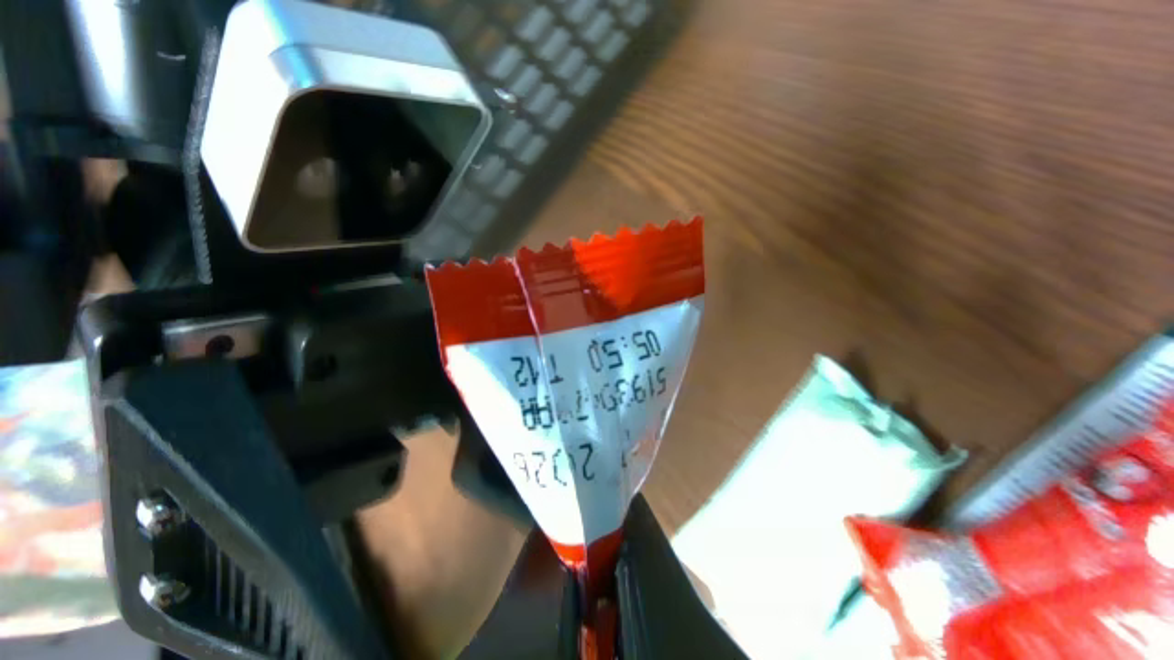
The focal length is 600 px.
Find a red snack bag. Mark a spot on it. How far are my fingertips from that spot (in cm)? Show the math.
Where the fingertips would meet: pixel (580, 546), depth: about 9.5 cm
Red snack bag: pixel (569, 319), depth: about 7.7 cm
Ahead = object depth - fingertip depth = 7.7 - 9.5 = -1.8 cm
Right of the fingertips: about -0.1 cm
Down from the fingertips: about -3.6 cm
Total distance = sqrt(ahead^2 + right^2 + down^2) = sqrt((-1.8)^2 + (-0.1)^2 + (-3.6)^2) = 4.0 cm
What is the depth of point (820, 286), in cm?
34.5
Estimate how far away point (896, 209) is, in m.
0.33
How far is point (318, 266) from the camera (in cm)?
15.5
